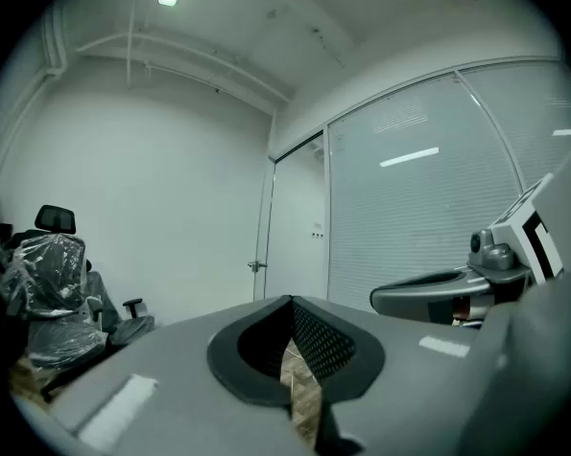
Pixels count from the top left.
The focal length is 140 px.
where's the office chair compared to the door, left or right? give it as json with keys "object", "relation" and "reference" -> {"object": "office chair", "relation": "left of", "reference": "door"}
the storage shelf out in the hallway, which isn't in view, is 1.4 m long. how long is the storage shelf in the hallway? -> the storage shelf is 1.4 m long.
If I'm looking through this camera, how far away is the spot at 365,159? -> Roughly 93 centimeters.
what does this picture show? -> it's a fisheye view of a white office-like room with a door, windows with blinds, a plastic-wrapped chair on the left and grey gripper parts in the foreground.
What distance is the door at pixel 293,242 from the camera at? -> Its depth is about 139 centimeters.
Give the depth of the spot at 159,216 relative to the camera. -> Around 119 centimeters.
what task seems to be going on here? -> it's not clear, since the gripper doesn't seem to be handling any object.
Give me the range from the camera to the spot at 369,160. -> It's about 91 centimeters away.
